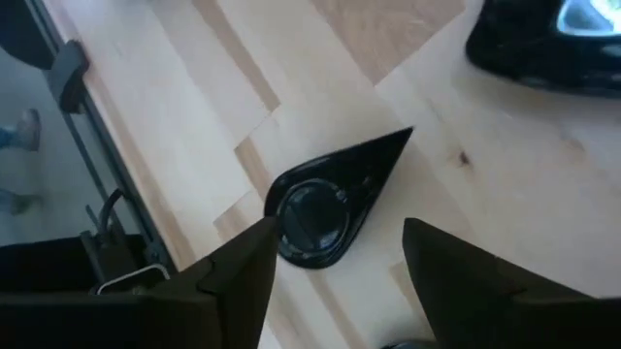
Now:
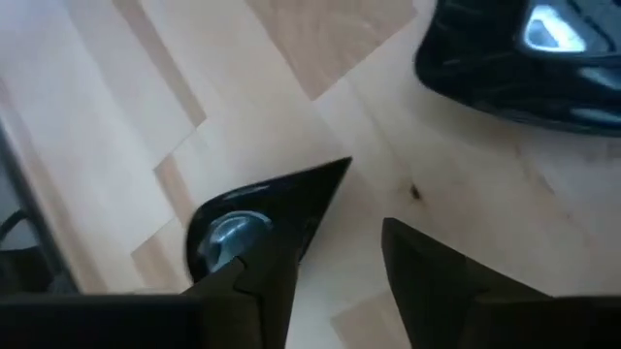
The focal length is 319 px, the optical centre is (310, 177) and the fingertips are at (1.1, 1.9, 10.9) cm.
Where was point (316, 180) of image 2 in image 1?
[380, 150]
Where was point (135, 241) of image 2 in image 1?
[217, 211]
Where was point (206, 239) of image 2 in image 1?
[284, 204]
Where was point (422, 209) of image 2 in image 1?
[470, 172]
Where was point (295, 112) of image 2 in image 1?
[358, 96]
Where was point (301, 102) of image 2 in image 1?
[363, 87]
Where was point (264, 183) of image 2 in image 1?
[332, 155]
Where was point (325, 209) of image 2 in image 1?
[388, 175]
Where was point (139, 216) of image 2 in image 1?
[220, 189]
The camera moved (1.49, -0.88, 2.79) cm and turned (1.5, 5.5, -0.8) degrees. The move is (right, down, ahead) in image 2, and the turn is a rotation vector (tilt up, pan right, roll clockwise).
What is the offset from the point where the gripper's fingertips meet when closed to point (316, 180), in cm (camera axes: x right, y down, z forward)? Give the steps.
Match in image 1: (380, 150)
Lens distortion: small
Without the rotation = (380, 150) rotated by (-1.5, -5.5, 0.8) degrees = (349, 160)
Shift in x = 349 - 316 = 33 px
Pixels from centre = 349 - 310 = 39 px
Depth = (focal length * move right - pixels from centre * move ahead) / shift = (319 * 1.49 - 39 * 2.79) / 33 = (475.31 - 108.81) / 33 = 366.5 / 33 = 11.1 cm
Right of the camera = (x - centre x) * depth / focal length = (316 - 310) * 11.1 / 319 = 0.2 cm
Down from the camera = (y - centre y) * depth / focal length = (180 - 177) * 11.1 / 319 = 0.1 cm
From the fingertips = (right, down, depth) - fingertips = (0.2, 0.1, 11.1) - (1.1, 1.9, 10.9) = (-0.9, -1.8, 0.2) cm
If I closed now, would that point be between the fingertips? maybe
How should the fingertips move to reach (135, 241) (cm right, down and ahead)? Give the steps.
Match in image 1: (217, 211)
Lens distortion: small
Without the rotation = (217, 211) rotated by (-1.5, -5.5, 0.8) degrees = (182, 219)
Shift in x = 182 - 135 = 47 px
Pixels from centre = 182 - 310 = -128 px
Depth = (focal length * move right - pixels from centre * move ahead) / shift = (319 * 1.49 - (-128) * 2.79) / 47 = (475.31 - (-357.12)) / 47 = 832.43 / 47 = 17.7 cm
Right of the camera = (x - centre x) * depth / focal length = (135 - 310) * 17.7 / 319 = -9.7 cm
Down from the camera = (y - centre y) * depth / focal length = (241 - 177) * 17.7 / 319 = 3.6 cm
From the fingertips = (right, down, depth) - fingertips = (-9.7, 3.6, 17.7) - (1.1, 1.9, 10.9) = (-10.8, 1.7, 6.8) cm
If I closed now, would that point be between the fingertips? no
